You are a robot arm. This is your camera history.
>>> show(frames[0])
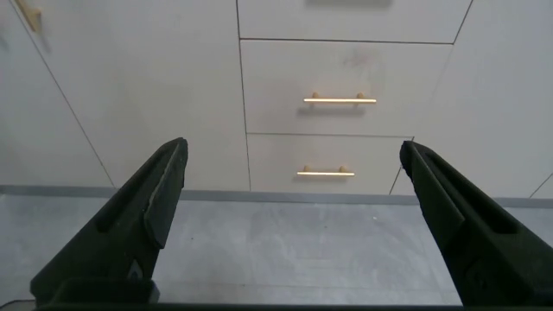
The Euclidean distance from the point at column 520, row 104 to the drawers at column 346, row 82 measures 415 millimeters.
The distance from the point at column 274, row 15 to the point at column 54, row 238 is 832 millimeters.
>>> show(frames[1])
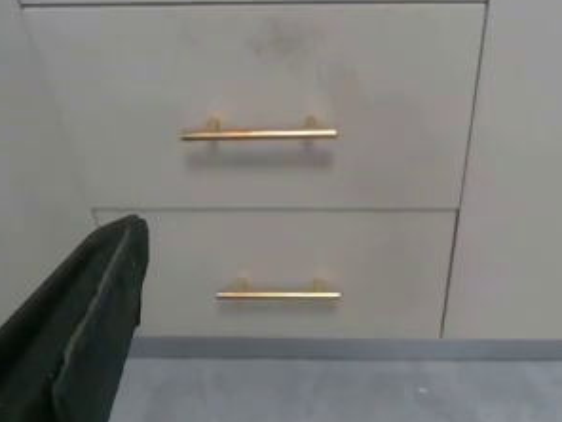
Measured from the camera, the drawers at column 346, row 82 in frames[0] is 608 millimeters away.
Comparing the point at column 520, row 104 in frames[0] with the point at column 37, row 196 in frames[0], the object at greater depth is the point at column 37, row 196 in frames[0].
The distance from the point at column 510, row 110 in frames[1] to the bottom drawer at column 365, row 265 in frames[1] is 254 millimeters.
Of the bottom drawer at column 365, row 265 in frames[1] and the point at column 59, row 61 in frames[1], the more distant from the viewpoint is the bottom drawer at column 365, row 265 in frames[1].
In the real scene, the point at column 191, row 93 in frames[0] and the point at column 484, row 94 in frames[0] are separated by 657 millimeters, point to point.
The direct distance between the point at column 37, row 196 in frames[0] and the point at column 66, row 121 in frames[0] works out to 369 millimeters.
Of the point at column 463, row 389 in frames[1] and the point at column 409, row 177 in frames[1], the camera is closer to the point at column 409, row 177 in frames[1].
